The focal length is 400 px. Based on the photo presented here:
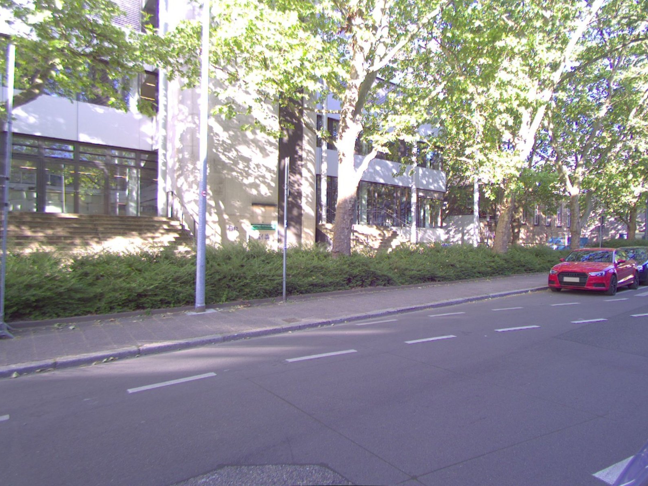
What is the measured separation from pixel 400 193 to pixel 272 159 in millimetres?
20891

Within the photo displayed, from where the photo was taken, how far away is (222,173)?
17.0m

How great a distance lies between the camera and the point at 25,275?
278 inches

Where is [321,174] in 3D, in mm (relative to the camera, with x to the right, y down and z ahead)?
(-130, -3491, 21399)

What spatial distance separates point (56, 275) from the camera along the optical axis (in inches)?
288

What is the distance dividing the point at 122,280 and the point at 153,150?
44.7 ft

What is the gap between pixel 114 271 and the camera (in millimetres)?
7983

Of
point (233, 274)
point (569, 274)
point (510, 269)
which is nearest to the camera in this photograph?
point (233, 274)

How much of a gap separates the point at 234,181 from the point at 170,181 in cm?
272

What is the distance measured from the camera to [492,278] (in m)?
14.8

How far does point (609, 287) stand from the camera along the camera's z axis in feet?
38.2

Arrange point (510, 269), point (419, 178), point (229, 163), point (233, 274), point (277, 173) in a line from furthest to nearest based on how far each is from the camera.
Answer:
point (419, 178) > point (277, 173) > point (229, 163) > point (510, 269) > point (233, 274)

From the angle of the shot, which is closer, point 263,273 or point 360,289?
point 263,273

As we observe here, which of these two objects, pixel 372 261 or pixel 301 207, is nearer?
pixel 372 261

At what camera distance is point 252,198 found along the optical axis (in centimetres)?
1786

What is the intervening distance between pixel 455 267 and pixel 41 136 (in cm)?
1766

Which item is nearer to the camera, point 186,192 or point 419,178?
point 186,192

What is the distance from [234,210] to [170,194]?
268cm

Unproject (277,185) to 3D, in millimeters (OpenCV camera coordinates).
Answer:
(-2146, -2545, 18546)

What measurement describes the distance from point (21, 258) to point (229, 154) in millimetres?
10057

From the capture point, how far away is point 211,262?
9.39 metres

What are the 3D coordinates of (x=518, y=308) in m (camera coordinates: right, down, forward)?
(4.46, 1.45, 9.06)

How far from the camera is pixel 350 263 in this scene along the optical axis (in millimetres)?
11185
